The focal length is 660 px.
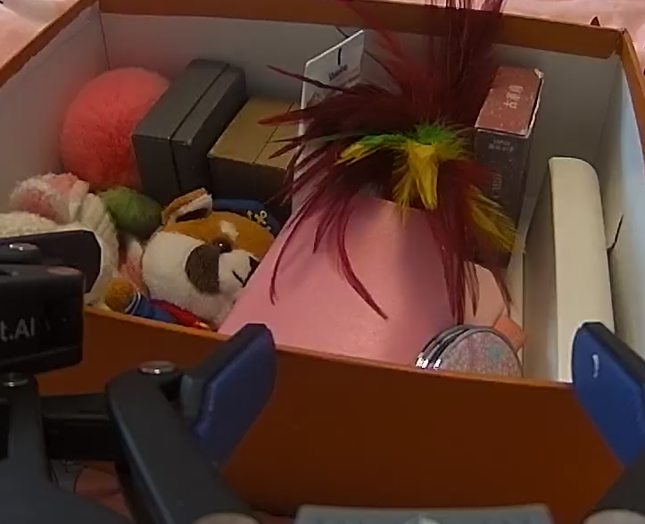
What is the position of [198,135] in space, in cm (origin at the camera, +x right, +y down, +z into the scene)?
(-6.1, -6.0, 31.9)

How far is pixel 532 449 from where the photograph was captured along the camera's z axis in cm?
16.0

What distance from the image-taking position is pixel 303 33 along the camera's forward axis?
0.34 m

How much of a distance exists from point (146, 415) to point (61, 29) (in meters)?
0.31

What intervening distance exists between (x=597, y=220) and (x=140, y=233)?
0.23m

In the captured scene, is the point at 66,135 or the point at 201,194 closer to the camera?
the point at 201,194

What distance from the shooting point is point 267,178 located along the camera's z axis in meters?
0.32

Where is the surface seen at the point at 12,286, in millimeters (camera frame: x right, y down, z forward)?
(-57, 6, 112)

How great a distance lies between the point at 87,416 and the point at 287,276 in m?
0.18

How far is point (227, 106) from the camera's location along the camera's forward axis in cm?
34.7

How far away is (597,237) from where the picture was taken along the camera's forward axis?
27.6 centimetres

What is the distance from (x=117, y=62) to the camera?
1.245 ft

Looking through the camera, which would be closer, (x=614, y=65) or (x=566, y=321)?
(x=566, y=321)

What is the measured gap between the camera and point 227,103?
343 millimetres

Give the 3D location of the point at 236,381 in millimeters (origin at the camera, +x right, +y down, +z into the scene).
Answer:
(-14, 20, 109)

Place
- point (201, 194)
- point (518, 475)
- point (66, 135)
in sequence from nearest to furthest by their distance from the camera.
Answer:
point (518, 475)
point (201, 194)
point (66, 135)

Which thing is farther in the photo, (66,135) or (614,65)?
(66,135)

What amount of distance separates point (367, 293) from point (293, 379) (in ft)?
0.33

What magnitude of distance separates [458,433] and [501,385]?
0.84 inches

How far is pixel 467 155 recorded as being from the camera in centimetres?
28.2

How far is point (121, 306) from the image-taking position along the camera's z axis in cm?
26.8

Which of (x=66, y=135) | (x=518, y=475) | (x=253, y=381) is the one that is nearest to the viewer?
(x=253, y=381)

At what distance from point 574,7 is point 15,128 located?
46.5 centimetres
